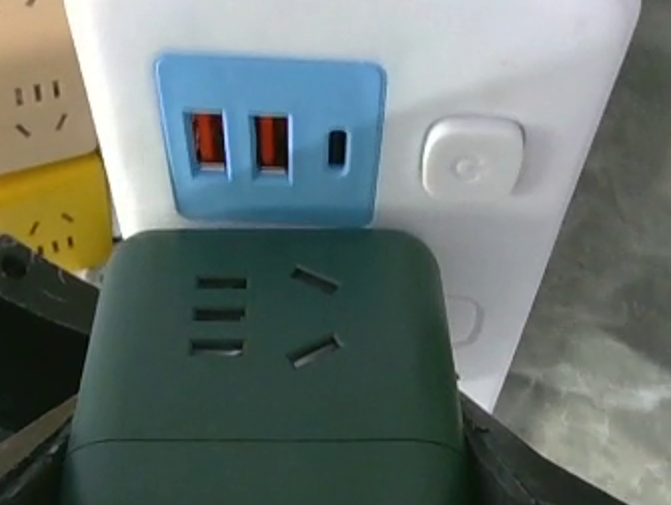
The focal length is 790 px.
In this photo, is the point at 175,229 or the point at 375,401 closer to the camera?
the point at 375,401

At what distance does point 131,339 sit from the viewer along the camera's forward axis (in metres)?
0.11

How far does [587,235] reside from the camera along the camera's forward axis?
15.5 centimetres

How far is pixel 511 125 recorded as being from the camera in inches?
4.41

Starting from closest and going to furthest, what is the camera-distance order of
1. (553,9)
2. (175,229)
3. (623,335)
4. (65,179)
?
(553,9) → (175,229) → (623,335) → (65,179)

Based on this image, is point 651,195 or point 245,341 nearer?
point 245,341

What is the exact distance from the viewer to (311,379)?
4.28 inches

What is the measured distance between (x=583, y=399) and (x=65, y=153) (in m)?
0.20

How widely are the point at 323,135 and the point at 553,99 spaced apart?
0.03 meters

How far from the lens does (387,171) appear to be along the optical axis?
0.12 meters

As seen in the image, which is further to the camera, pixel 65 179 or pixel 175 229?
pixel 65 179

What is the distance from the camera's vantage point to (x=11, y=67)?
0.836 feet

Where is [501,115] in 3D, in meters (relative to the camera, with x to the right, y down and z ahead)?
(0.023, -0.019, 0.111)

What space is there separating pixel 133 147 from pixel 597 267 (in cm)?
9.3

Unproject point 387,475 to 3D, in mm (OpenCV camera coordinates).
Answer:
(7, 29, 100)

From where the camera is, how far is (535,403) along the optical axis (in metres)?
0.20

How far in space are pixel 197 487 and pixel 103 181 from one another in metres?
0.23

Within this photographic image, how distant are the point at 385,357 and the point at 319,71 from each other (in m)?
0.04

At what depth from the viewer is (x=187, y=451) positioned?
10.1cm

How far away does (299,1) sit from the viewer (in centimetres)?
9.9

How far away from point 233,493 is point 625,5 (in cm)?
7.8

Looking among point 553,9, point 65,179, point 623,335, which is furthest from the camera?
point 65,179

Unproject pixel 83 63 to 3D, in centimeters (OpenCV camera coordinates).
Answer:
(-3.5, -2.6, 10.8)
